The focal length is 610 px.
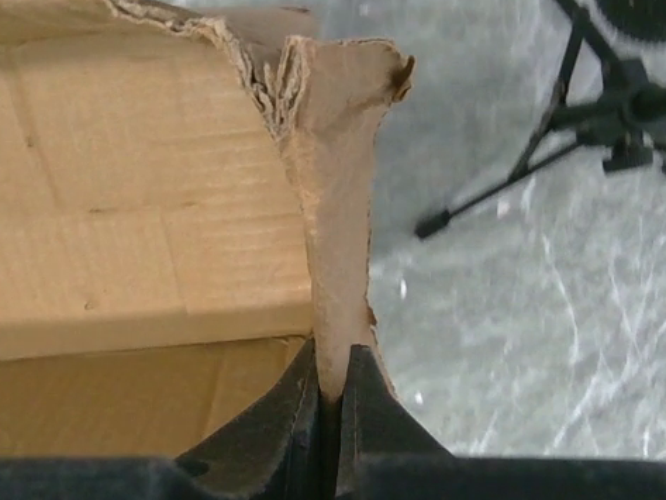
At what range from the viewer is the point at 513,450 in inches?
14.82

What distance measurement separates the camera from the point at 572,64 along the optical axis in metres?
0.347

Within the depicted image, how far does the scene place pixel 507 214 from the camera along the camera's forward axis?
1.169 feet

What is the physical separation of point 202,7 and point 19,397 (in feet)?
0.673

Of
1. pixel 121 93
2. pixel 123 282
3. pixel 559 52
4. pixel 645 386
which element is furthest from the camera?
pixel 645 386

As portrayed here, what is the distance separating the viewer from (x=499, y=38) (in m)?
0.342

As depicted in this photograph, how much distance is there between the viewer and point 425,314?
1.170 ft

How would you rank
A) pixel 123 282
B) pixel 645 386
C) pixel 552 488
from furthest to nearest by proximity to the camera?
1. pixel 645 386
2. pixel 123 282
3. pixel 552 488

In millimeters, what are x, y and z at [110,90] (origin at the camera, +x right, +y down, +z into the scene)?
(-79, -57, 224)

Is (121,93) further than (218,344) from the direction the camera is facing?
No

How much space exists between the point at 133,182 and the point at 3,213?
0.179ft

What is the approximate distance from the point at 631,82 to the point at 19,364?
0.289 metres

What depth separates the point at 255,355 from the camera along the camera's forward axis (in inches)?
9.52

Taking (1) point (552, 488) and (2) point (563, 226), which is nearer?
(1) point (552, 488)

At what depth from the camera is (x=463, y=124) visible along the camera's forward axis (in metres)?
0.346

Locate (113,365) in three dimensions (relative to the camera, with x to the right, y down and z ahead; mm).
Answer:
(-88, 47, 249)

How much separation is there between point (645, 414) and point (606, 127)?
0.220 meters

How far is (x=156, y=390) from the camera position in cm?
23.0

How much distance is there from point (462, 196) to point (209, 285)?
0.169 metres

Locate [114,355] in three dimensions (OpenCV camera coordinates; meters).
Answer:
(-0.090, 0.044, 0.256)

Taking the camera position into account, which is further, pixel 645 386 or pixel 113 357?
pixel 645 386

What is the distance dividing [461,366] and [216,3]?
24.3cm

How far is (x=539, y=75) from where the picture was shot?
0.348 metres
